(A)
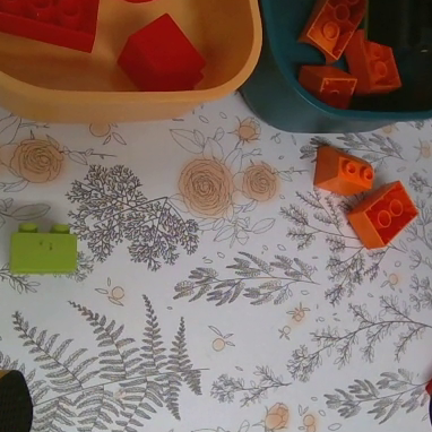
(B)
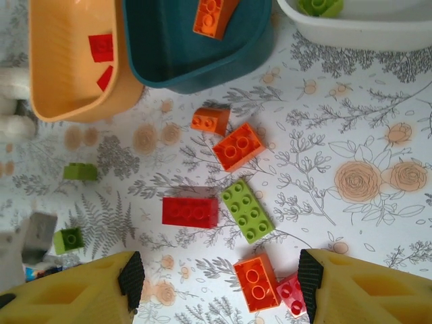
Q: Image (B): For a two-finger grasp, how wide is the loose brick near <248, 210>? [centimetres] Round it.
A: 3 cm.
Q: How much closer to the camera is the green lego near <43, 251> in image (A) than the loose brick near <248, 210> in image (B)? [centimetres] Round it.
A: 6 cm.
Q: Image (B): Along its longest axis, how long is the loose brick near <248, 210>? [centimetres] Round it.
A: 6 cm.
